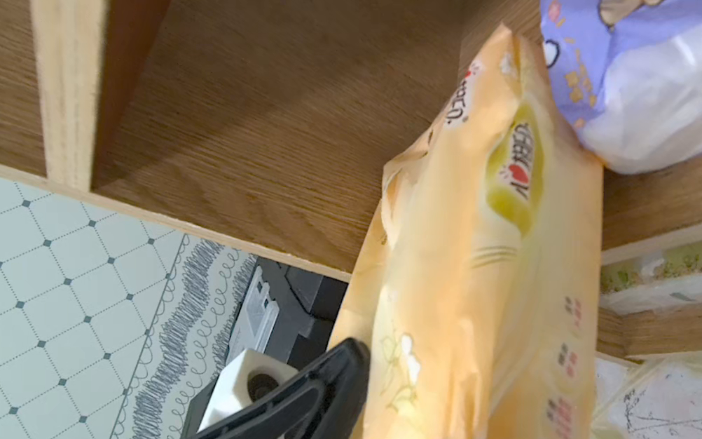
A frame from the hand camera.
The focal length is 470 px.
In this image, the depth of point (253, 10) is roughly 22.1 cm.
The 3D distance between point (190, 17) and the tilted peach-yellow pack at (475, 283) comes to 16.5 cm.
The estimated depth of the tilted peach-yellow pack at (475, 283) from the camera is 10.1 cm.
Looking at point (279, 209) and point (476, 393), what sits nearer the lens is point (476, 393).
In the depth comparison of point (441, 370) and point (190, 17), the closer one is point (441, 370).
The distance between the lens and point (494, 276) is 10.1 cm.
Relative to the camera, point (402, 361) sits at a depth of 10.3 cm.
